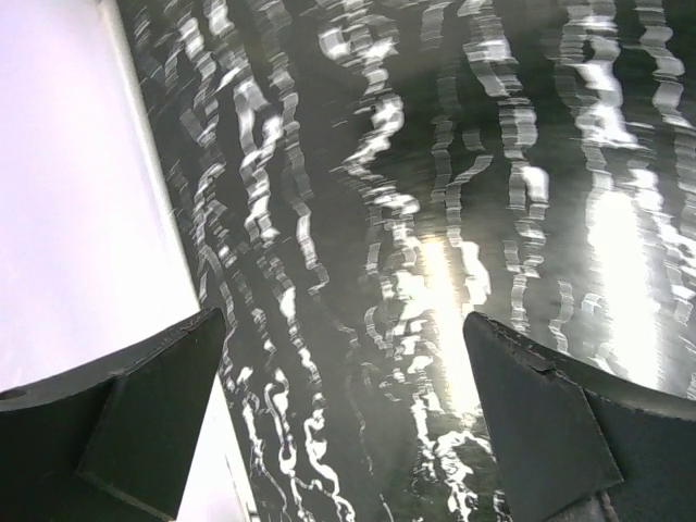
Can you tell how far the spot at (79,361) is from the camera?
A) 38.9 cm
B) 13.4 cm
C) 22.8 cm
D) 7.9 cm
A)

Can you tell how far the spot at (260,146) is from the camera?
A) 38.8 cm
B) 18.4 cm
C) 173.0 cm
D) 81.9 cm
A)

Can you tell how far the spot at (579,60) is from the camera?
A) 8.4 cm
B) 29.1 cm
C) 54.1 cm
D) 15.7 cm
B)

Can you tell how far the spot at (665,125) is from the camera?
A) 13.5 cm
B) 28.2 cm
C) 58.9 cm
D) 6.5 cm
B)

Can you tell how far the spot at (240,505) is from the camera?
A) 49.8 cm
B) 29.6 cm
A)

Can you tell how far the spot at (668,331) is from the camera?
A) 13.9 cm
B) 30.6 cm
B)

